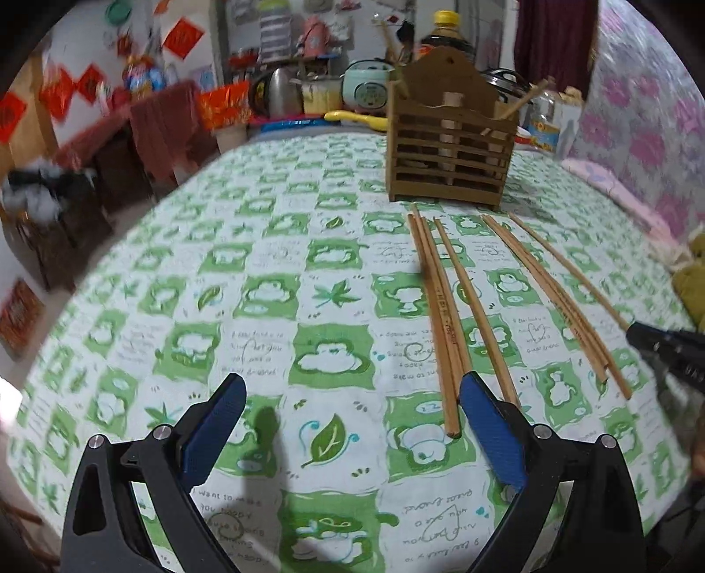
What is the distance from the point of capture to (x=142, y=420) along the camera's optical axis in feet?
0.350

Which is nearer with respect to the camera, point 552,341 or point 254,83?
point 552,341

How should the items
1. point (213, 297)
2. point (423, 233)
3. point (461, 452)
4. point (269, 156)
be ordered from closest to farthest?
point (461, 452)
point (213, 297)
point (423, 233)
point (269, 156)

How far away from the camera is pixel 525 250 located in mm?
229

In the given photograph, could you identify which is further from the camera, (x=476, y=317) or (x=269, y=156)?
(x=269, y=156)

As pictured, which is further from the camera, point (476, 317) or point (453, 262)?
point (453, 262)

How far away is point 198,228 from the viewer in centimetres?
25.2

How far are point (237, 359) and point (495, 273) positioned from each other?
0.202 m

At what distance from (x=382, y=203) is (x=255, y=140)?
0.555 metres

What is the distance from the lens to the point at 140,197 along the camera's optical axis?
1.532 meters

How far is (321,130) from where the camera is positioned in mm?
651

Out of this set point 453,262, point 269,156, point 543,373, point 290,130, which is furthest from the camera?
point 290,130

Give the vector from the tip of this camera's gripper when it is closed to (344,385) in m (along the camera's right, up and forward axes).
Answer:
(-0.005, -0.009, 0.004)

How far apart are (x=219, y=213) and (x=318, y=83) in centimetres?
84.3

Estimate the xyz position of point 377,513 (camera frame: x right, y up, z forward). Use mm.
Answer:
(10, -90, 88)

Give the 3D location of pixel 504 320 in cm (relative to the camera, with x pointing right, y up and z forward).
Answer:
(10.5, -1.4, 16.9)

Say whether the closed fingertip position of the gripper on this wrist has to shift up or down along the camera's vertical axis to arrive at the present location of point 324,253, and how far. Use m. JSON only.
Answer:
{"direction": "up", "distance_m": 0.072}

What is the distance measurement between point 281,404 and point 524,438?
0.357 ft

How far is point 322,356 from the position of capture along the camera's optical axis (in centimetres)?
14.7

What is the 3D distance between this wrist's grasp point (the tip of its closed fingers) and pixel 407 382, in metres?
0.030

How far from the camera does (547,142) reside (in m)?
0.583

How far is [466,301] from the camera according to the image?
18.1cm

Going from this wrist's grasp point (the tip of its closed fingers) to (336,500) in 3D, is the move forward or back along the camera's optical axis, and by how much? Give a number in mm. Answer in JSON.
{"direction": "back", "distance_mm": 38}

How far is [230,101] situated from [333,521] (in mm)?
2179

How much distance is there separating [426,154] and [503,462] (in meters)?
0.281

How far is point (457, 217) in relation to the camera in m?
0.271

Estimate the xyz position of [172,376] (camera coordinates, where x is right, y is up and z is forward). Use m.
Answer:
(-0.107, -0.045, 0.130)
